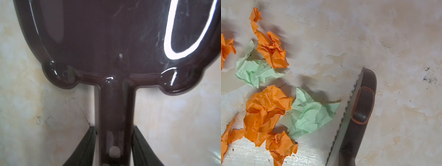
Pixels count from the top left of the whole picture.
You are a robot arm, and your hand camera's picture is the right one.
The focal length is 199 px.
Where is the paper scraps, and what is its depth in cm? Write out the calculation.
Position in the image: (264, 112)
Endpoints: (244, 135), (280, 89)
Apparent size = sqrt((280 - 244)**2 + (135 - 89)**2) = 58 px
Actual size ~ 7.2 cm
Distance from the camera = focal length * actual size / apparent size = 199 * 7.2 / 58 = 24.7 cm
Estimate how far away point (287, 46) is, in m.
0.27
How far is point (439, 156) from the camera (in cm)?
34.0
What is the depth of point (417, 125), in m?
0.33
